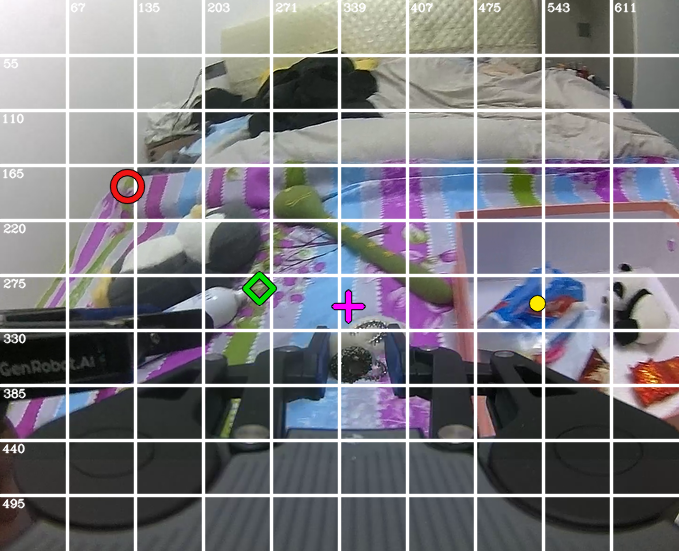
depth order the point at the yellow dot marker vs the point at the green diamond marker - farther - The point at the green diamond marker.
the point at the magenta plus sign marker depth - 19 inches.
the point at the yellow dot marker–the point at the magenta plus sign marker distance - 10 inches.
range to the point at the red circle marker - 34 inches.
